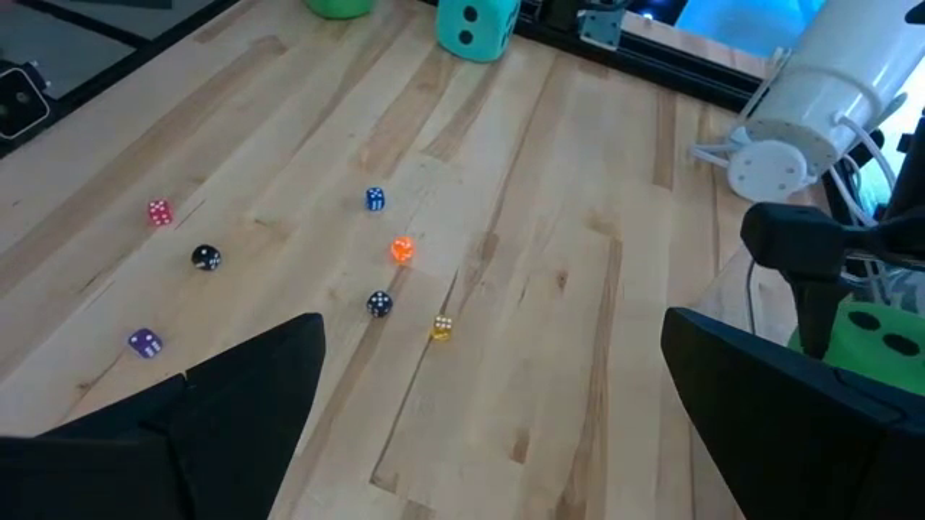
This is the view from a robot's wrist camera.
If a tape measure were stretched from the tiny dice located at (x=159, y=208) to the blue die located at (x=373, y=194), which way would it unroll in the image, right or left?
right
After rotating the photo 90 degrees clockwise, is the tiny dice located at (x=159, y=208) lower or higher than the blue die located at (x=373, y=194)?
higher
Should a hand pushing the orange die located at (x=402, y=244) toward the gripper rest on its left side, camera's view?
yes
